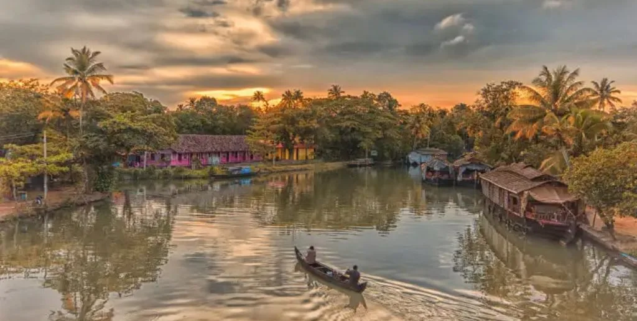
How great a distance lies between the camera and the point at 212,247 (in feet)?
77.6

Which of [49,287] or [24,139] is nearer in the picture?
[49,287]

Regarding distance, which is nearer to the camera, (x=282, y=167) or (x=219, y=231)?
(x=219, y=231)

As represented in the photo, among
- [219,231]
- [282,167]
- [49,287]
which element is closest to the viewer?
[49,287]

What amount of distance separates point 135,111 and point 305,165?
119 feet

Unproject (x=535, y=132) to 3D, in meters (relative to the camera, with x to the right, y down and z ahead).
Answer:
(17.68, -2.26, 37.25)

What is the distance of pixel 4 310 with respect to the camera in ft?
50.5

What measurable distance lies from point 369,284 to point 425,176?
41664mm

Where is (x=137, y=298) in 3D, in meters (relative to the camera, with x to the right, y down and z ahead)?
(-6.57, 5.03, 16.59)

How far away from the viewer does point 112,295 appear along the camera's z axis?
55.9ft

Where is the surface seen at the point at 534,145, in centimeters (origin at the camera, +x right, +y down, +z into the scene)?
(1904, -129, 4034)

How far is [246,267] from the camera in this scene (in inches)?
801

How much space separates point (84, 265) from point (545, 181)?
81.8ft

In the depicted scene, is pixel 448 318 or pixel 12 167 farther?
pixel 12 167

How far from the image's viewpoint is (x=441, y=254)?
23.1 m

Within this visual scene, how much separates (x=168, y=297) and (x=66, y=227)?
15.7 meters

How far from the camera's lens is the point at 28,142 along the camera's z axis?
4394 cm

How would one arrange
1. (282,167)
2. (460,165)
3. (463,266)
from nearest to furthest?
1. (463,266)
2. (460,165)
3. (282,167)

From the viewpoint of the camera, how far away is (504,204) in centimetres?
3052

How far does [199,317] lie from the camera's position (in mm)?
14930

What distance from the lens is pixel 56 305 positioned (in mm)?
15961

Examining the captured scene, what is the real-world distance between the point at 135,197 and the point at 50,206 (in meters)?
9.93

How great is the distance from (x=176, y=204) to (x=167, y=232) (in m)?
11.4
